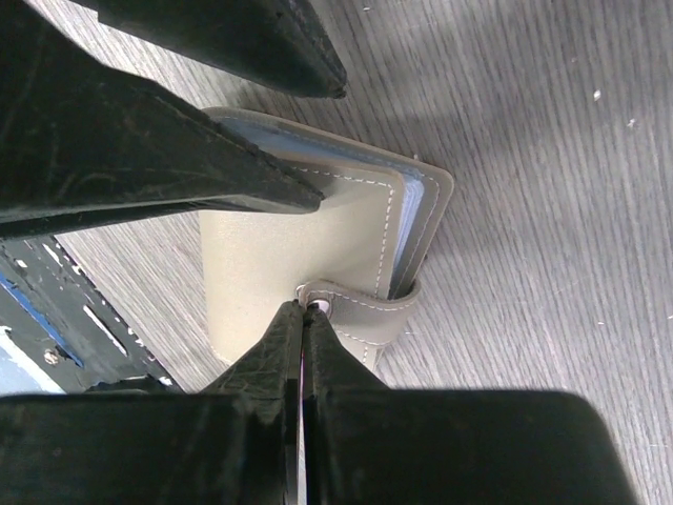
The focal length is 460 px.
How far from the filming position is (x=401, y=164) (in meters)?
0.140

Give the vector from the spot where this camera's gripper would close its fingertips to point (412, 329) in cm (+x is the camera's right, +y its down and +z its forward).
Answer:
(4.1, 1.1, 3.4)

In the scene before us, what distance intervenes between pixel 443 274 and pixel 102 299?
0.176 m

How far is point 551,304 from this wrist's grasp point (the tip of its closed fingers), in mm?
85

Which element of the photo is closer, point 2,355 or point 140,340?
point 140,340

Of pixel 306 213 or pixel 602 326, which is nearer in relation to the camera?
pixel 306 213

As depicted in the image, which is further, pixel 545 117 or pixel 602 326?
pixel 602 326

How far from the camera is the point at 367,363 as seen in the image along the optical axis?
16.3 centimetres

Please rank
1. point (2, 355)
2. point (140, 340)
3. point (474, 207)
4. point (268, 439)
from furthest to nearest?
point (2, 355), point (140, 340), point (474, 207), point (268, 439)

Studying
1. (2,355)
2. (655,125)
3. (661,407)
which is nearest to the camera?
(655,125)

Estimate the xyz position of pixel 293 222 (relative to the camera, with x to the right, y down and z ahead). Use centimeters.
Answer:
(-1.3, -0.9, 13.5)

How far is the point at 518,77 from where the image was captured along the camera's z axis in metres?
0.120

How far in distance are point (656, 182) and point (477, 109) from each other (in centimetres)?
5.1

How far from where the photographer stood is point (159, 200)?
63 mm

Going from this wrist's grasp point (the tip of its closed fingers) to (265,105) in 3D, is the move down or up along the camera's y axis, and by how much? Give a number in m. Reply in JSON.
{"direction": "up", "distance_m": 0.066}

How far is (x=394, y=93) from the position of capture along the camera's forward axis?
0.429 ft

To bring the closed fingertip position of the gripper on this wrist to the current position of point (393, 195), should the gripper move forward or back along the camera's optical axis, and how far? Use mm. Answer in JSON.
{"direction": "back", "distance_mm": 27}

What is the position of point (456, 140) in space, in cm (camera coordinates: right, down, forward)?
(3.5, -3.2, 13.4)

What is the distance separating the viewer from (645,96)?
115 mm

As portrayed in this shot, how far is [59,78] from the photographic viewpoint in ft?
0.141

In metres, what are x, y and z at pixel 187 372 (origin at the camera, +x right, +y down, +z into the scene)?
(-0.084, 0.068, 0.251)

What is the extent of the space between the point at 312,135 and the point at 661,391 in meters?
0.154

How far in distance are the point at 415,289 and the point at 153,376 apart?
0.185m

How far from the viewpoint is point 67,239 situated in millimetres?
211

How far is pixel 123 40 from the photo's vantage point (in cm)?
14.3

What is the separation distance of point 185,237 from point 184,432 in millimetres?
166

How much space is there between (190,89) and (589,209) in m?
0.128
